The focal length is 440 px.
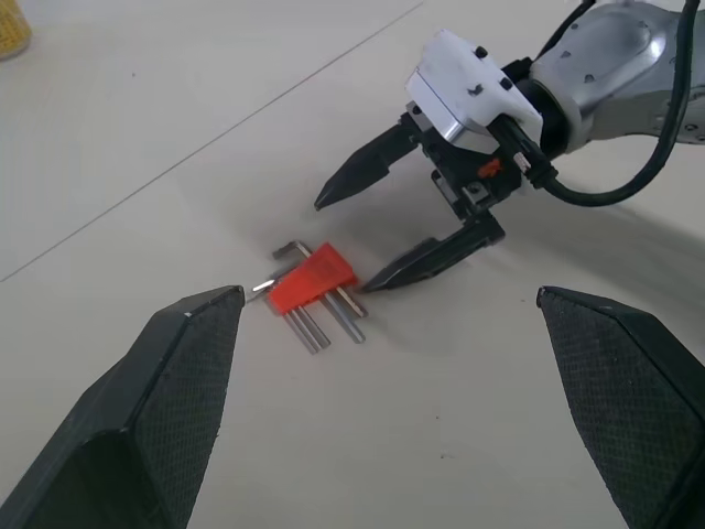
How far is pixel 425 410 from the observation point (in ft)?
0.66

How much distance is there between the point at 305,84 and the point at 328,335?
227mm

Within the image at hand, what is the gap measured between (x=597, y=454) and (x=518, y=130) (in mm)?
136

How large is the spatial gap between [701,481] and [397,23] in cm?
45.2

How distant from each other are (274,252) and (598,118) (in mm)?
181

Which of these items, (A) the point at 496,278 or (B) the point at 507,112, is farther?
(A) the point at 496,278

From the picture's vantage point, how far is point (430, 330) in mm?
227

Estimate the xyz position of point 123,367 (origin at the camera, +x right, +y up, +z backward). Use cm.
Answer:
(-3.3, -1.5, -6.5)

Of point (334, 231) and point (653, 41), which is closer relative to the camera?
point (653, 41)

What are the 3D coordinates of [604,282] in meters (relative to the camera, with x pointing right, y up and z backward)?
(0.147, -0.008, -0.248)

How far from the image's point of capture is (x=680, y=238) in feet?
0.89

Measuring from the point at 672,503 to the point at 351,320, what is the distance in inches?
6.87

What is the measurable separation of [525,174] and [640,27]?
0.09 metres

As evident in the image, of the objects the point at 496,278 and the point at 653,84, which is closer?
the point at 653,84

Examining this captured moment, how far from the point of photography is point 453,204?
0.22 m

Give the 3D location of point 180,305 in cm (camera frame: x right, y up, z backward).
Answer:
(-3.2, -0.7, -8.2)

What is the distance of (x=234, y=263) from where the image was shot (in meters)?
0.25

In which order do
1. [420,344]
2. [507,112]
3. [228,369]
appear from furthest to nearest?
[420,344] > [507,112] > [228,369]

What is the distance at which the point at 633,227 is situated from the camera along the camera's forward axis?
0.900ft

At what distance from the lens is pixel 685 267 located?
259 millimetres

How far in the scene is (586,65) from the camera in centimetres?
20.1

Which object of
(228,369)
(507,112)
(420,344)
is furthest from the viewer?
(420,344)

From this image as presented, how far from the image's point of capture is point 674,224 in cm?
27.9
